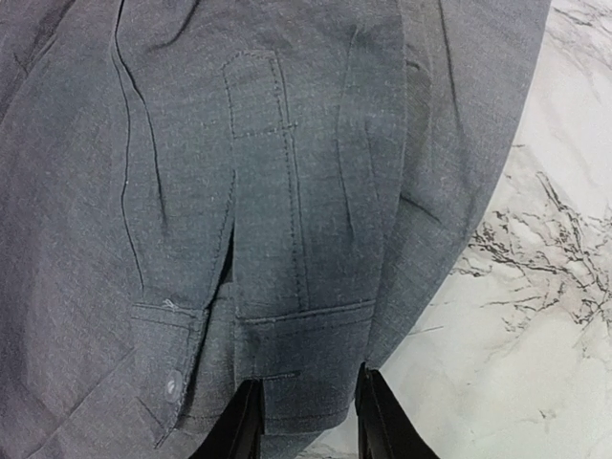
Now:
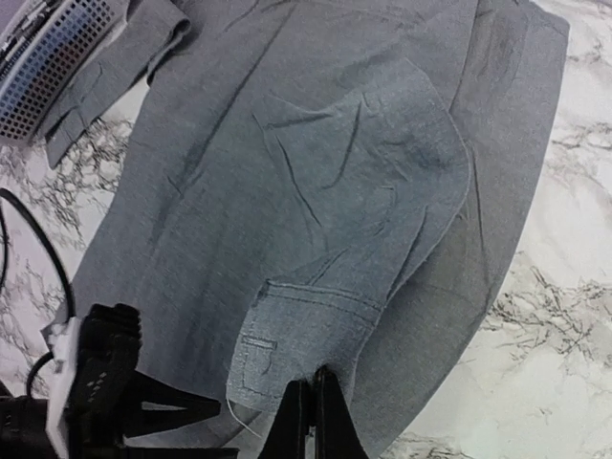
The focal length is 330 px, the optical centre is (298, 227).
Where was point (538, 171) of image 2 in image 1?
[539, 36]
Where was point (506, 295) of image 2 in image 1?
[498, 214]
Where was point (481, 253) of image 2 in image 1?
[455, 135]
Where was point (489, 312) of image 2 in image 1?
[469, 241]
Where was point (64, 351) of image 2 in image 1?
moved
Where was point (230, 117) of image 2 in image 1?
out of view
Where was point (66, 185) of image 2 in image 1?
out of view
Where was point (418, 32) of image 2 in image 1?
out of view
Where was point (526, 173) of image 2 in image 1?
[521, 34]
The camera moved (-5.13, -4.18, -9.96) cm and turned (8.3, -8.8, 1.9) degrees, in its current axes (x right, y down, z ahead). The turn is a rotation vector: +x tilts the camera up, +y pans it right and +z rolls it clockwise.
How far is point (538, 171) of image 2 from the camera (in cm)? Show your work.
Match in image 1: (539, 36)
Lens distortion: too large to triangulate
Depth by eye ~ 21.1 cm
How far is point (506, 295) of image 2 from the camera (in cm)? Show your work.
Match in image 1: (498, 214)
Lens distortion: too large to triangulate
Depth by eye ~ 20.5 cm
